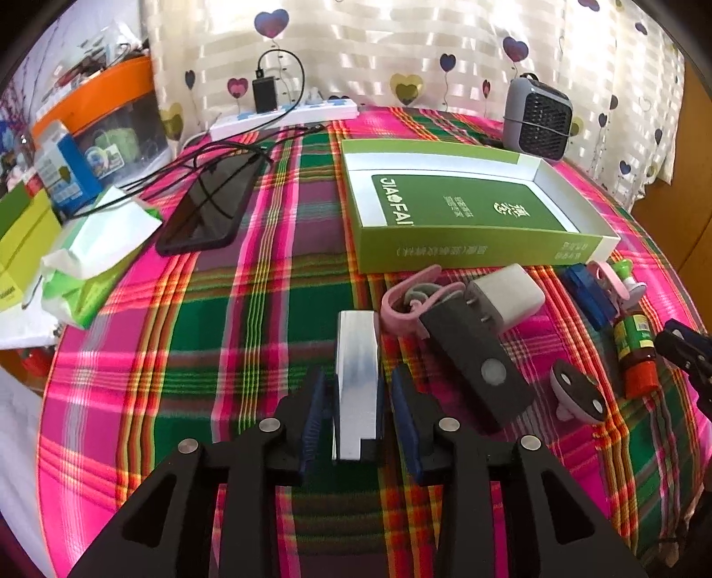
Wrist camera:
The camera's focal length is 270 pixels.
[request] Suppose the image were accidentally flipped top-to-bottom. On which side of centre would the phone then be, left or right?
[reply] left
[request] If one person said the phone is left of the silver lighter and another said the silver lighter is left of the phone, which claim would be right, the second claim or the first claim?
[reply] the first claim
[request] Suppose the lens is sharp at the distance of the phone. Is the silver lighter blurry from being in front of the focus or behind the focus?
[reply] in front of the focus
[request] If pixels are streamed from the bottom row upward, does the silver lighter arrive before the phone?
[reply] yes
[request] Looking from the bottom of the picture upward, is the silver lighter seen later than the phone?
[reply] no
